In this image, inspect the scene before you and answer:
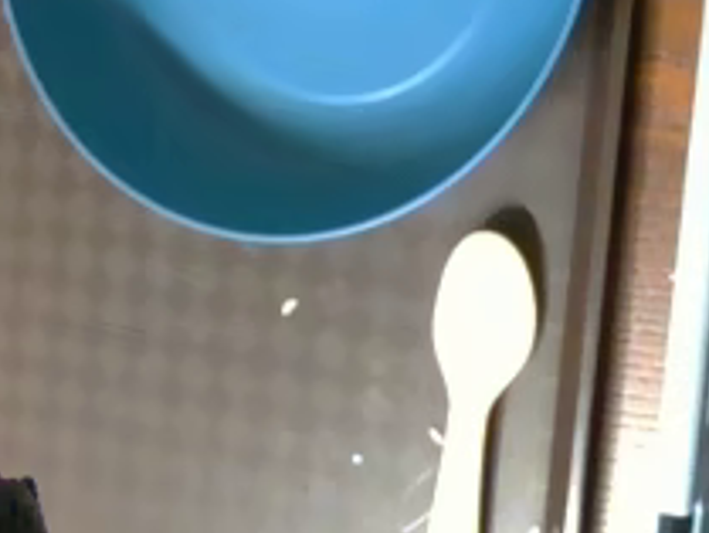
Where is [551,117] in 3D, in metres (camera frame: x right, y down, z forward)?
(0.063, -0.048, 0.346)

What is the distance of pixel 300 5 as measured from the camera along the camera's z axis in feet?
1.25

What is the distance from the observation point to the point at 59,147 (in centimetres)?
43.4

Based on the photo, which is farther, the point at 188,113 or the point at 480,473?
the point at 188,113

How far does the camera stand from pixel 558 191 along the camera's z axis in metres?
0.35

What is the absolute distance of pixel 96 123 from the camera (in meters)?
0.38

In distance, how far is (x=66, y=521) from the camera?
453 mm

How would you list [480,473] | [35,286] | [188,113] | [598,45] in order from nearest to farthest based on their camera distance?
1. [598,45]
2. [480,473]
3. [188,113]
4. [35,286]

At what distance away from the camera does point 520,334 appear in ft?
1.16

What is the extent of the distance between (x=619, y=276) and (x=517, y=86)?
7.0cm

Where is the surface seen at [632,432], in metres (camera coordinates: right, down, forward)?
(0.089, 0.053, 0.346)

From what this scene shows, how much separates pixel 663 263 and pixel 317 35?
0.461 feet

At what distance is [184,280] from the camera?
416 mm

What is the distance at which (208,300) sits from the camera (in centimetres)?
41.2

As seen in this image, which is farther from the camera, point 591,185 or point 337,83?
point 337,83

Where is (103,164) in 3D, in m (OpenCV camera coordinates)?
(-0.077, -0.033, 0.366)

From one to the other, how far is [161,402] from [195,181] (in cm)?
9.5

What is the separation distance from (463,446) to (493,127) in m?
0.11

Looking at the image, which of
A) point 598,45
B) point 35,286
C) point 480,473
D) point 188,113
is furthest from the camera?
point 35,286

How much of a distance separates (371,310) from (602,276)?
84 millimetres

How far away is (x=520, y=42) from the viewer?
333 millimetres

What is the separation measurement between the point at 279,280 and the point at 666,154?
143 mm
